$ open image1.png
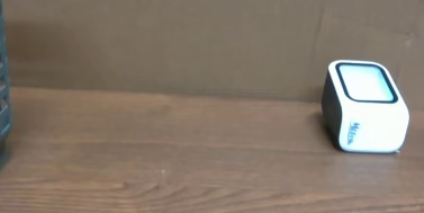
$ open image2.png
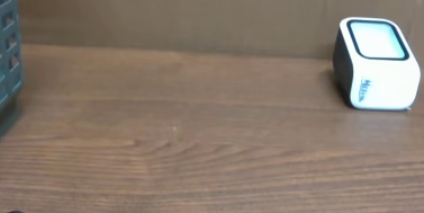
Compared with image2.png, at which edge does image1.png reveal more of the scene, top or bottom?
top

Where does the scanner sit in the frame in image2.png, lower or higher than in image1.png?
higher

